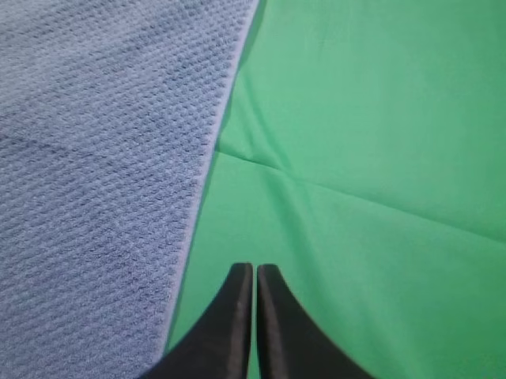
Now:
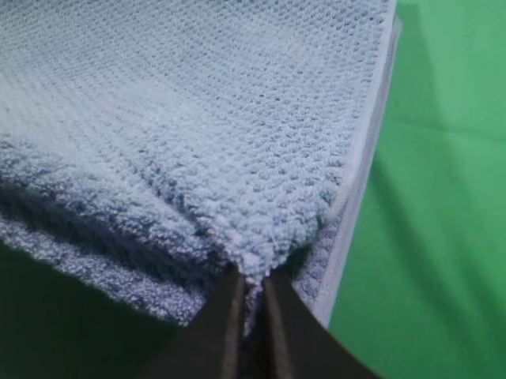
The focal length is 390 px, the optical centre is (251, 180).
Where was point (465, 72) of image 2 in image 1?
[405, 116]
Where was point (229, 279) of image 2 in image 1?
on the gripper
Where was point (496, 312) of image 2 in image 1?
[419, 355]
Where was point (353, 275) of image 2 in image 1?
hidden
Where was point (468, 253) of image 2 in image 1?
[397, 297]
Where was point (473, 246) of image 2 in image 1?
[401, 291]
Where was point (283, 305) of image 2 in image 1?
on the gripper
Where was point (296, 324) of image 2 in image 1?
on the gripper
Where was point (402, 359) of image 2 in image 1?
out of view
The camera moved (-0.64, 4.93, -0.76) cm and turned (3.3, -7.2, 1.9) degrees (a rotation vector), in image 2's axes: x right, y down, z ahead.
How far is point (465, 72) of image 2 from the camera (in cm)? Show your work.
Same point in image 1: (405, 116)
Lens distortion: small
Corrected for the turn = (405, 116) rotated by (-3.3, 7.2, -1.9) degrees = (461, 130)
Disparity in y = 130 - 72 = 58 px
Pixels from centre = 130 - 180 = -50 px
Depth = (focal length * move down - pixels from centre * move ahead) / disparity = (390 * 4.93 - (-50) * (-0.76)) / 58 = (1922.7 - 38) / 58 = 1884.7 / 58 = 32.5 cm
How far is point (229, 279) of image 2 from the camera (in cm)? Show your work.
Same point in image 1: it moves with the camera, so can't triangulate
Estimated depth ≈ 10.5 cm
